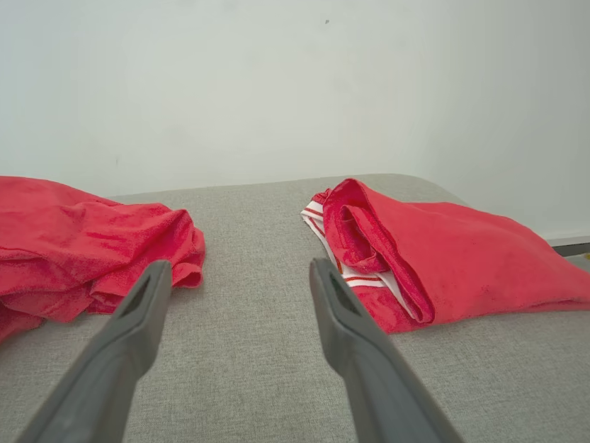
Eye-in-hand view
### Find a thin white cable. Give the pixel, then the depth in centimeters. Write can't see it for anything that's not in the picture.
can't see it

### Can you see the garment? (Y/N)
Y

